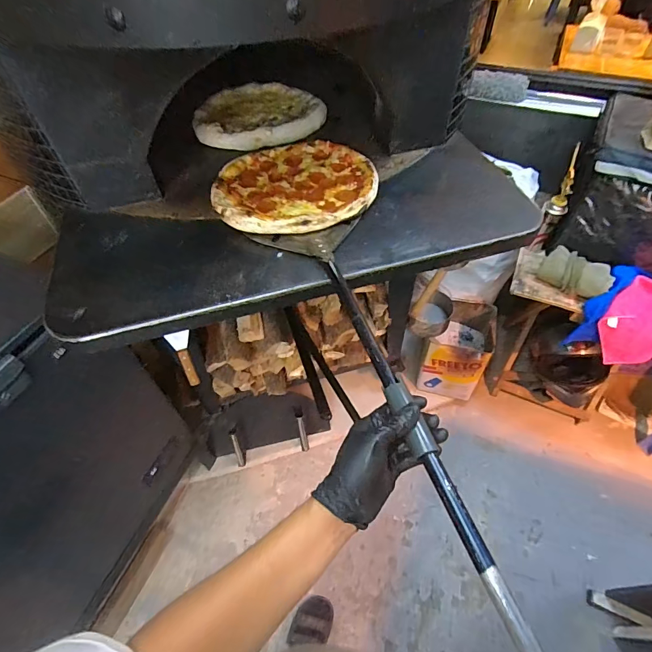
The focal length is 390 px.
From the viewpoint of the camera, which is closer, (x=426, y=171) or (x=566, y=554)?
(x=426, y=171)

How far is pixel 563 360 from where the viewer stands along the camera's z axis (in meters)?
1.49

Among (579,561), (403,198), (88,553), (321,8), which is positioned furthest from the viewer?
(579,561)

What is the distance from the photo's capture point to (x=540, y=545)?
4.497 ft

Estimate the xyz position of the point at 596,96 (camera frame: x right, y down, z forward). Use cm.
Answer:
(83.7, -70.9, 121.9)

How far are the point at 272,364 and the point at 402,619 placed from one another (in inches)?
36.29

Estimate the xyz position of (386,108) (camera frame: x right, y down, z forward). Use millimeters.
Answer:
(120, -427, 772)

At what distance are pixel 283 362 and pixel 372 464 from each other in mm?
997

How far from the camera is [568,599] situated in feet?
4.20

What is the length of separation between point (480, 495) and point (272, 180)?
51.95 inches

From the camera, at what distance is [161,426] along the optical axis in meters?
1.21

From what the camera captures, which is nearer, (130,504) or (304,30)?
(304,30)

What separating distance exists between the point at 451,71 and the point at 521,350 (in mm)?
1225

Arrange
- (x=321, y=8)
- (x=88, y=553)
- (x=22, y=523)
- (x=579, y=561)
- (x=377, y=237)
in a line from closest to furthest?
(x=321, y=8)
(x=377, y=237)
(x=22, y=523)
(x=88, y=553)
(x=579, y=561)

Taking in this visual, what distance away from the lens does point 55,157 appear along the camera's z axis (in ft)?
2.17

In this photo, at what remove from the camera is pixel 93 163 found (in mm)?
694

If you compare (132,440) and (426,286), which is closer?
(132,440)

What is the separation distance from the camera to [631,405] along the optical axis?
1611mm

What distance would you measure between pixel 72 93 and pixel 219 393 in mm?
998

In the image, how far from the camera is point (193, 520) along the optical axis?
4.831 ft

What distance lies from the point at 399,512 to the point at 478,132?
4.663 feet

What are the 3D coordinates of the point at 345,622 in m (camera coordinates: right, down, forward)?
(0.063, 0.952, 1.264)

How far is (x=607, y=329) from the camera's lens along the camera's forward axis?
1135mm
